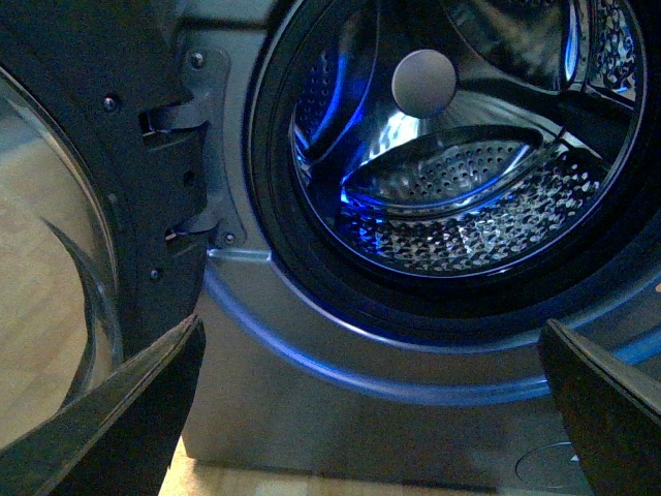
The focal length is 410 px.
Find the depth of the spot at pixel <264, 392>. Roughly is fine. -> 48 cm
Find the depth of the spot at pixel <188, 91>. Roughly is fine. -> 29 cm
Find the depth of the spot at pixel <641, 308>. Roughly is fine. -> 38 cm
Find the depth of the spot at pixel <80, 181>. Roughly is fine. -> 23 cm
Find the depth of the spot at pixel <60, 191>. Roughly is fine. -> 22 cm
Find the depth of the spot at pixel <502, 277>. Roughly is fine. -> 45 cm
